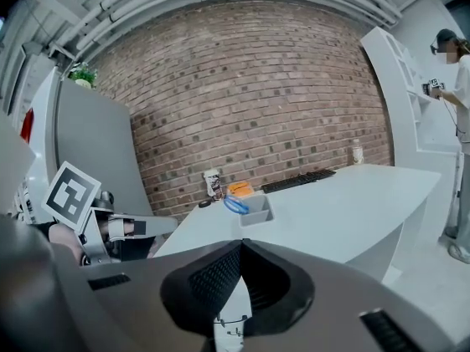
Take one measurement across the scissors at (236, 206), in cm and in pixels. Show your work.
True size ≈ 7.7 cm
Opposite edges: (225, 196), (246, 214)
Size in pixels = √((246 - 225)² + (214 - 196)²) = 28 px
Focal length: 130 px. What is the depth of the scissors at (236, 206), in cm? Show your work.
Depth = focal length · true size / size in pixels = 130 · 7.7 / 28 = 35.8 cm
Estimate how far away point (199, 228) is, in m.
0.447
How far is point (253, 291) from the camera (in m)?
0.083
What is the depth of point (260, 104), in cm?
70.9
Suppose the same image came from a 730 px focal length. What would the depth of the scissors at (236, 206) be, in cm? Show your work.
Depth = focal length · true size / size in pixels = 730 · 7.7 / 28 = 200.8 cm
